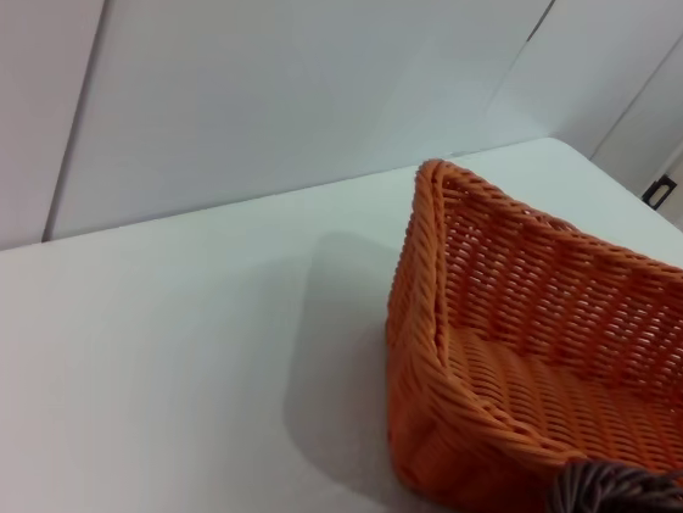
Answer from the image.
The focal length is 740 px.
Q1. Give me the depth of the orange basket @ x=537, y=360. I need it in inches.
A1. 18.4 inches or so.

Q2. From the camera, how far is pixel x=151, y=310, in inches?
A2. Maybe 14.8 inches.

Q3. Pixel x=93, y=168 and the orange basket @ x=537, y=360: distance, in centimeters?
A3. Looks like 28.7 centimeters.

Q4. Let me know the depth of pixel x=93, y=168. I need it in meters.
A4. Maybe 0.368 meters.

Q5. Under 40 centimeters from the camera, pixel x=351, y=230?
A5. no

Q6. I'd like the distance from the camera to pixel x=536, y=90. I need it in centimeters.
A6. It's about 70.6 centimeters away.

